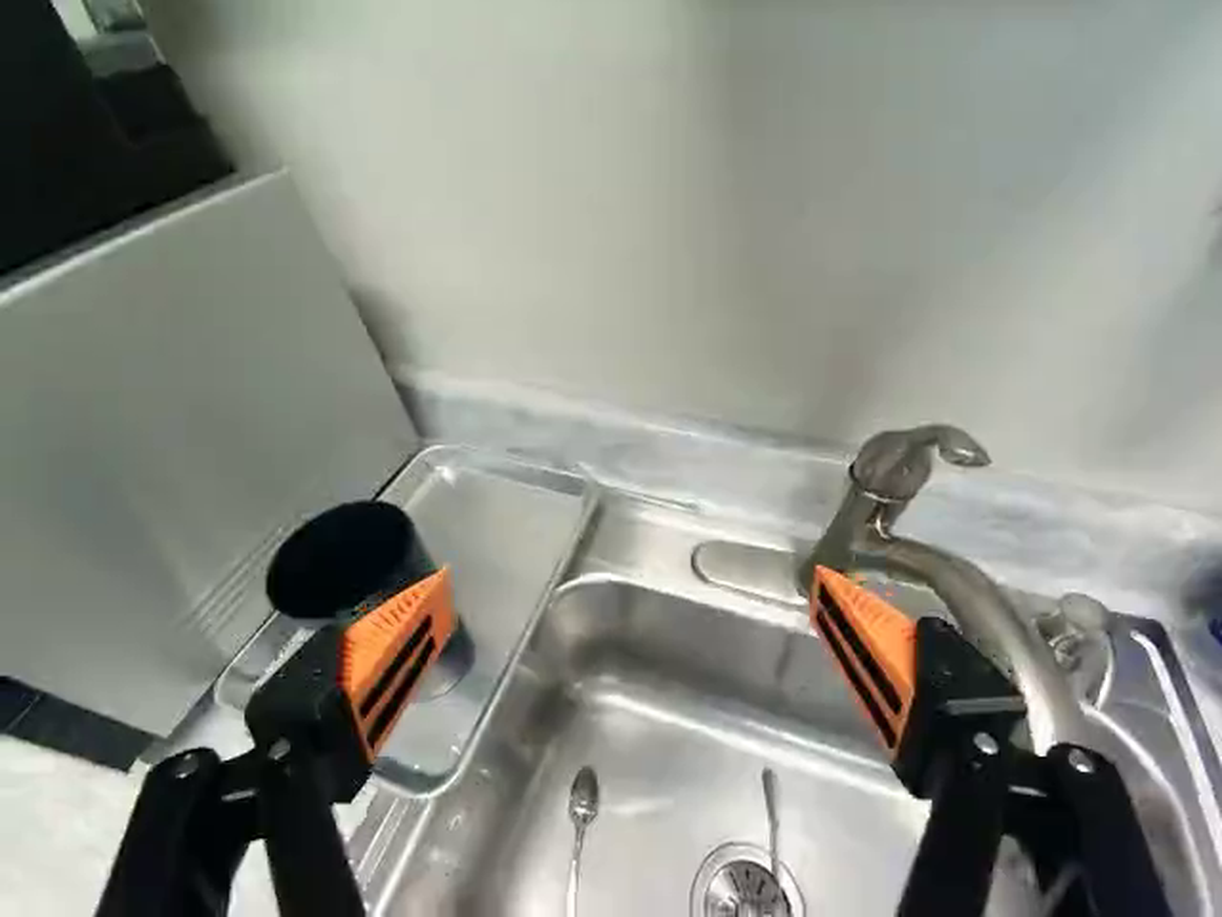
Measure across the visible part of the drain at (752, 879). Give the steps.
Real span ≈ 10.1 cm
Edges: (695, 879), (793, 879)
Span in pixels = 793 − 695 = 98 px
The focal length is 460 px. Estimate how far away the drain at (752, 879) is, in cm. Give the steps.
Depth = focal length × real span / span in pixels = 460 × 10.1 / 98 = 47.4 cm
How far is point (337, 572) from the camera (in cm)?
32.6
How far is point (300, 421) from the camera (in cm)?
40.2
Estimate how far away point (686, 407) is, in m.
0.482
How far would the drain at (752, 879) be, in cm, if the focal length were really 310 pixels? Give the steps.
Depth = focal length × real span / span in pixels = 310 × 10.1 / 98 = 31.9 cm
